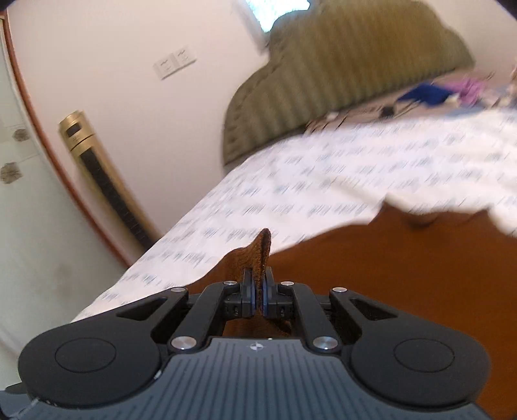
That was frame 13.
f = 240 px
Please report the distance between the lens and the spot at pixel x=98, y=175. 30.7 inches
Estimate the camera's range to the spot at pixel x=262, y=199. 19.4 inches
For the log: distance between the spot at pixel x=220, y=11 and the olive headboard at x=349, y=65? 26.8 inches
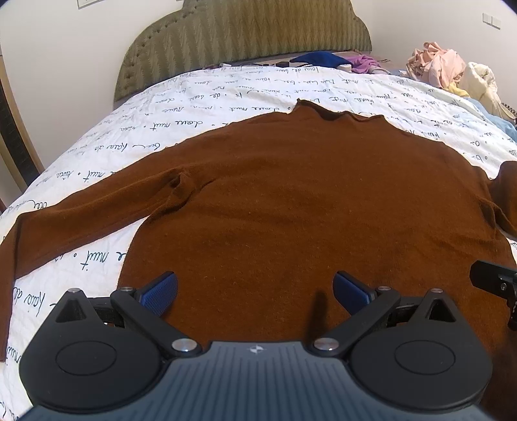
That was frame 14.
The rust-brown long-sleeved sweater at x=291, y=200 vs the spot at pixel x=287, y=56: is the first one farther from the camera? no
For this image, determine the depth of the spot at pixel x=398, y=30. 55.3 inches
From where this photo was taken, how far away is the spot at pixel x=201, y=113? 16.3 inches
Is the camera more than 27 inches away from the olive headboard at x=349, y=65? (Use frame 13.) yes
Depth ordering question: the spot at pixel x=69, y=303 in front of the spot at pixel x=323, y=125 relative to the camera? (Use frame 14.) yes
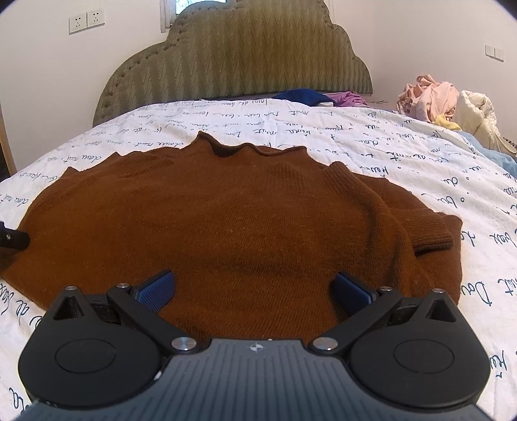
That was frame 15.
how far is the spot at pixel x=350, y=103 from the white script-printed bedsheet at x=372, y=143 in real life 27.3 inches
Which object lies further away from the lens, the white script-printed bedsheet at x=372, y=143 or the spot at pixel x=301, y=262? the white script-printed bedsheet at x=372, y=143
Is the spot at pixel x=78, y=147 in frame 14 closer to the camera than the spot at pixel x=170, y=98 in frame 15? yes
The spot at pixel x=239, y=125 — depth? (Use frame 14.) 14.4 inches
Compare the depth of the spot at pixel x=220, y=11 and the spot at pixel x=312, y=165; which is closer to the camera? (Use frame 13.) the spot at pixel x=312, y=165
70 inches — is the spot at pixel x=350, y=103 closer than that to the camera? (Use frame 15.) yes
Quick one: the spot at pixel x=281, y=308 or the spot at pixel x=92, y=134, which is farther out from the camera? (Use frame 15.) the spot at pixel x=92, y=134
